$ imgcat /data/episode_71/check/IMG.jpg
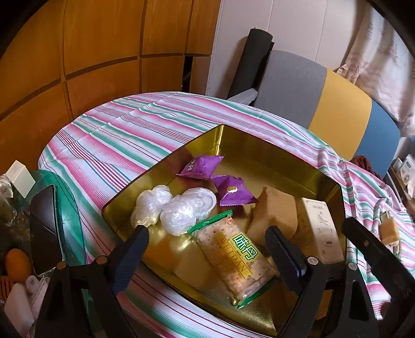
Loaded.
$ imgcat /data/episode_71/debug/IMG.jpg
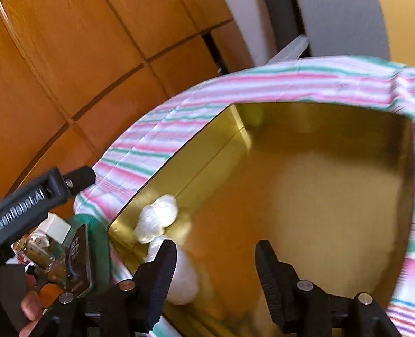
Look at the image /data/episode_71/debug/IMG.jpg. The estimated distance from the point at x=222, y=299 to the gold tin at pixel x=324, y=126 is 24 cm.
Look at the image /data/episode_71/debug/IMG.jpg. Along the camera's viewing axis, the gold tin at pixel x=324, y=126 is 25 cm out.
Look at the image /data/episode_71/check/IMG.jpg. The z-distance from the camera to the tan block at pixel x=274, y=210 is 16 cm.
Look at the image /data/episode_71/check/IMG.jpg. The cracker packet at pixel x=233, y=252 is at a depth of 15 cm.
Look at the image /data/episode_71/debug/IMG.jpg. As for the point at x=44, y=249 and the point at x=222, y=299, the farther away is the point at x=44, y=249.
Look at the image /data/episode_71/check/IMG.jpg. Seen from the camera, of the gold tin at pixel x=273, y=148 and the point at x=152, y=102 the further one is the point at x=152, y=102.
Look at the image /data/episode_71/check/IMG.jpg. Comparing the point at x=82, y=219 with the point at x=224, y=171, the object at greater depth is the point at x=224, y=171.
